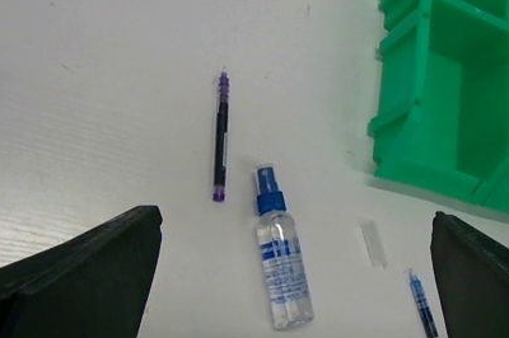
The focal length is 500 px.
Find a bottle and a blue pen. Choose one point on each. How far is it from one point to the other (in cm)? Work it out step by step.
Bottle: pixel (292, 306), depth ≈ 38.8 cm
Blue pen: pixel (428, 319), depth ≈ 45.8 cm
Gap across the image ≈ 12.6 cm
Depth gap = 45.8 - 38.8 = 7.0 cm
Total distance = sqrt(gap across the image^2 + depth gap^2) = sqrt(12.6^2 + 7.0^2) = 14.4 cm
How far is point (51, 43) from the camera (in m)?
0.389
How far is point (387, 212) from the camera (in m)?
0.476
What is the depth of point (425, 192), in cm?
50.2
